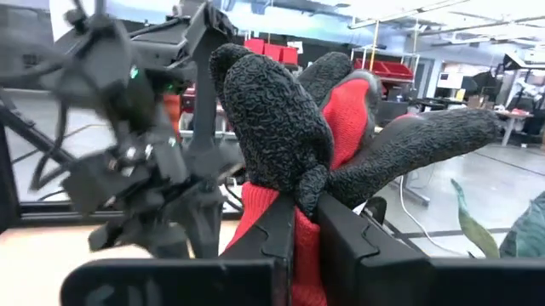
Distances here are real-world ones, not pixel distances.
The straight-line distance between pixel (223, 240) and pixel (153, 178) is 34.7 cm.
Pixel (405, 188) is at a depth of 318.3 cm.
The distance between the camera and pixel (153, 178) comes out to 22.9 cm.
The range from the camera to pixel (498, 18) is 442.4 cm.
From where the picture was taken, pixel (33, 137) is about 47.7 cm away.
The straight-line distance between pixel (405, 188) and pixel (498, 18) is 356.5 cm.
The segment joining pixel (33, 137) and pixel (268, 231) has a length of 58.5 cm.
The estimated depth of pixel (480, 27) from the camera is 467.6 cm.
